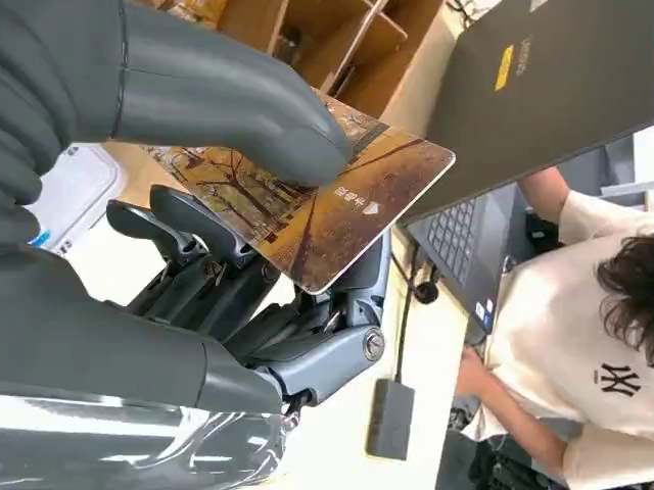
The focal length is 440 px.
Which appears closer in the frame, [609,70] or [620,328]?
[609,70]

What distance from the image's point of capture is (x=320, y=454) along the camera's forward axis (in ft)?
1.165

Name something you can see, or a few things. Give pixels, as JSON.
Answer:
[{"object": "brown picture card", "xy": [318, 199]}]

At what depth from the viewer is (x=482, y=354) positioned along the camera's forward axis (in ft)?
2.981

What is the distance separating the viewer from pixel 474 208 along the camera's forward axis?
617 mm

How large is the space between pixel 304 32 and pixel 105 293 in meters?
0.214

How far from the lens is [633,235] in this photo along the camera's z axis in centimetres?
79.4

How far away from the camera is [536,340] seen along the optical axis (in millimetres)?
853

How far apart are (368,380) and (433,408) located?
122mm

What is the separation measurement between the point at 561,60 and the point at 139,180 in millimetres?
375

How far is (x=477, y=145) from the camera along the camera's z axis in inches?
17.22

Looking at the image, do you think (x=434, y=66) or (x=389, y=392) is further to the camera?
(x=434, y=66)

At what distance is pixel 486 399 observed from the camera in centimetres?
88.4

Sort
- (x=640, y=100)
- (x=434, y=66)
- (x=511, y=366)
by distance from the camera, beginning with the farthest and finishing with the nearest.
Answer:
(x=511, y=366) > (x=434, y=66) > (x=640, y=100)

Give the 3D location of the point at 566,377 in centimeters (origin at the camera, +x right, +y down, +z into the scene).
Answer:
(45.6, 25.2, 81.8)

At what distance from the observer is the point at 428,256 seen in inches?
20.00

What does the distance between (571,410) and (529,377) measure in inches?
3.79

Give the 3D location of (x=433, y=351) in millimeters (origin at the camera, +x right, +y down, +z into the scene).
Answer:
(124, 124, 507)
